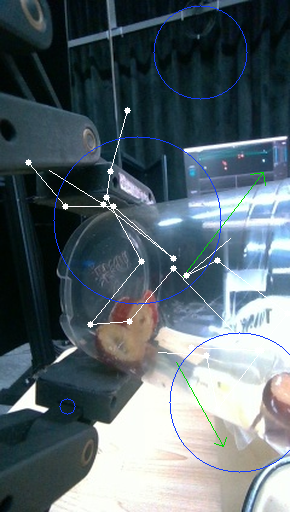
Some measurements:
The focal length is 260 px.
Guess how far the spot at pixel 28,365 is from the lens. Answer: Maybe 149 centimeters.
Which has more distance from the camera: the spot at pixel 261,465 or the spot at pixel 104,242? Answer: The spot at pixel 261,465 lies farther out.
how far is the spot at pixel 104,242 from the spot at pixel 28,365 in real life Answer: It's about 168 centimeters.
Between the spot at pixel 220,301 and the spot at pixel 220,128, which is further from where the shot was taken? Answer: Looks like the spot at pixel 220,128.
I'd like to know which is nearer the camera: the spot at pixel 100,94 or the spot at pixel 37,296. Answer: The nearer one is the spot at pixel 37,296.
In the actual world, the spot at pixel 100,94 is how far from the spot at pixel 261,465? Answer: Straight line: 218 centimeters.
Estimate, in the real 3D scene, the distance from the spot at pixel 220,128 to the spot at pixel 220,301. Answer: ~190 centimeters
